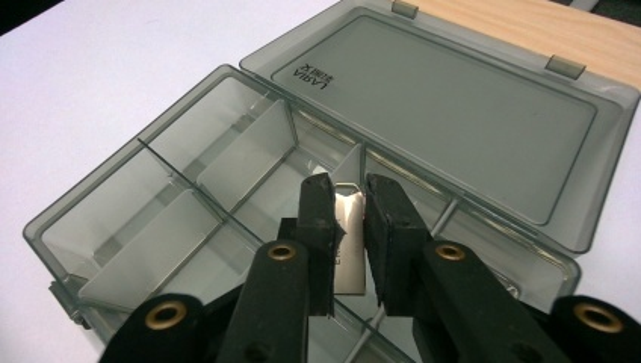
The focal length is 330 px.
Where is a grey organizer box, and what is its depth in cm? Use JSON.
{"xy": [381, 93], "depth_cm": 21.0}
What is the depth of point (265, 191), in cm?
19.2
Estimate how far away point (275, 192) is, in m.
0.191
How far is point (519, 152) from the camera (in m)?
0.181
